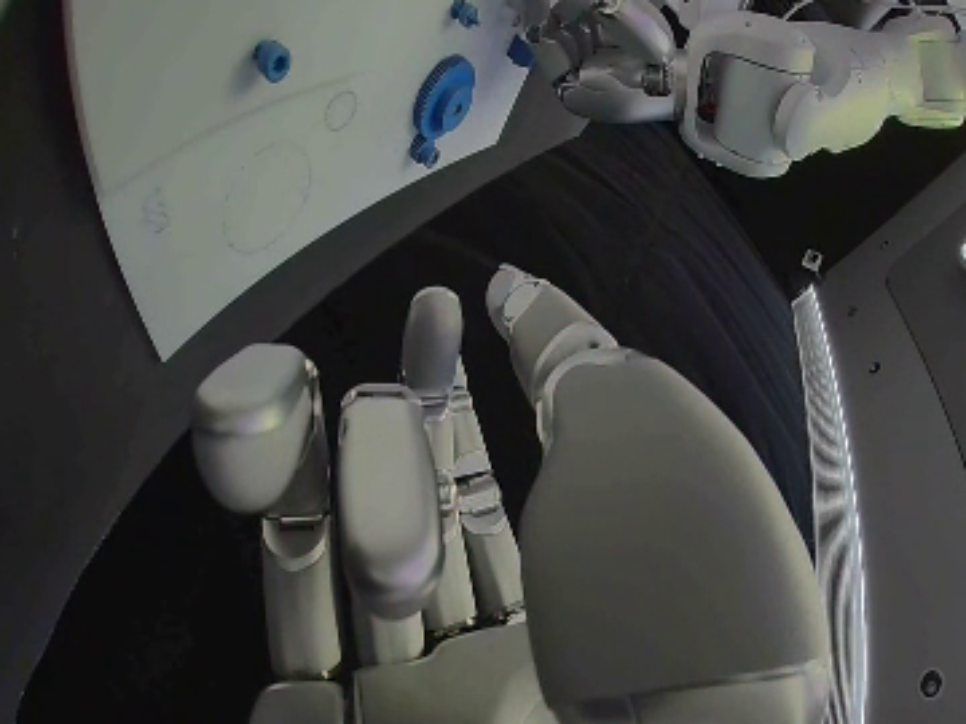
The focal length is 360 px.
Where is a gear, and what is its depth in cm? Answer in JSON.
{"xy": [444, 105], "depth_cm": 23.5}
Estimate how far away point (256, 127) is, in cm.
12.7
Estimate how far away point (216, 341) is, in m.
0.199
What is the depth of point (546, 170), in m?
1.204
